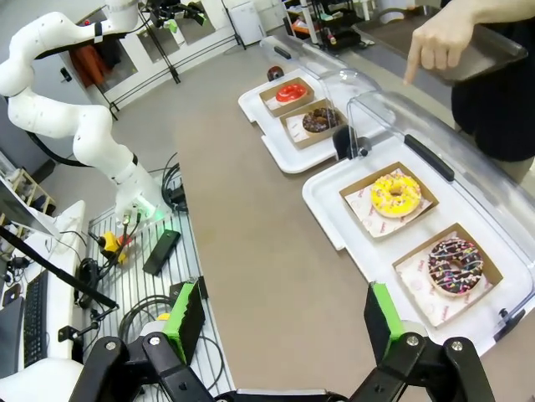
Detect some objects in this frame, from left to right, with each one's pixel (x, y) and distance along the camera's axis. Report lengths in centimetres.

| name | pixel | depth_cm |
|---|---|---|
| black keyboard | [35, 314] | 78.8 |
| brown cardboard box | [270, 93] | 91.3 |
| red frosted donut | [290, 92] | 86.5 |
| white plastic tray | [290, 159] | 70.9 |
| brown cardboard box | [313, 138] | 70.3 |
| chocolate donut with sprinkles | [319, 120] | 72.6 |
| clear plastic lid | [339, 83] | 56.0 |
| brown cardboard box | [368, 181] | 57.1 |
| white plastic tray | [374, 259] | 48.4 |
| yellow frosted donut | [393, 195] | 54.4 |
| chocolate donut with sprinkles | [455, 265] | 39.7 |
| brown cardboard box | [456, 306] | 38.4 |

